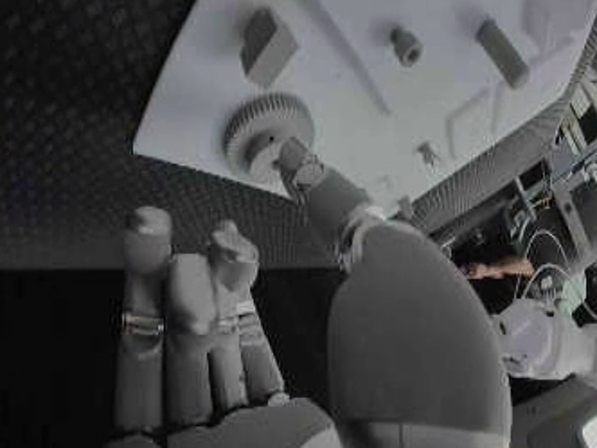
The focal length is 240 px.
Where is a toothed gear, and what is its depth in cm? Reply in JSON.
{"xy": [256, 135], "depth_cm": 13.4}
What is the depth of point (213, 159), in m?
0.156
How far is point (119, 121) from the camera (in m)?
0.105
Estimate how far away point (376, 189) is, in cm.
28.8
